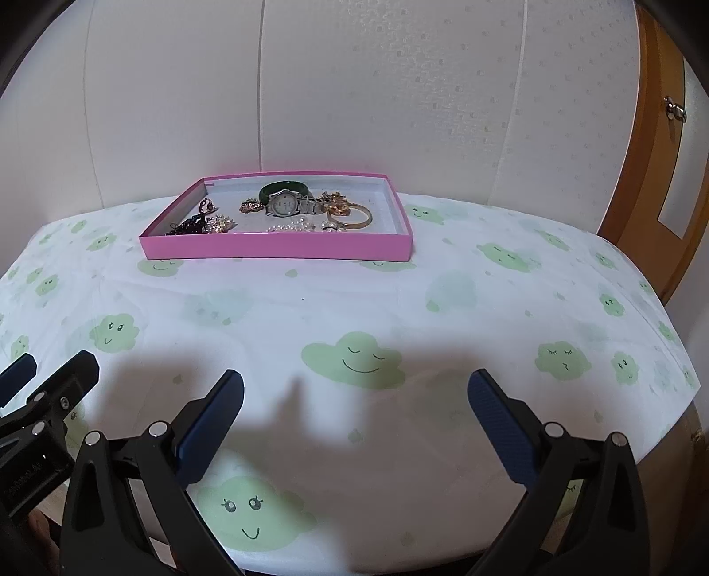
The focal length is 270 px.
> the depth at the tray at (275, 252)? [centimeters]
25cm.
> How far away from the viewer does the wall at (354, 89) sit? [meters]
0.30m.
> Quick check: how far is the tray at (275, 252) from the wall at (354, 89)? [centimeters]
27cm.
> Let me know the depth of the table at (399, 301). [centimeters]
22cm.
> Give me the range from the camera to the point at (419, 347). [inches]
7in.
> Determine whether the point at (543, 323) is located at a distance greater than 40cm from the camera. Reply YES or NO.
NO.
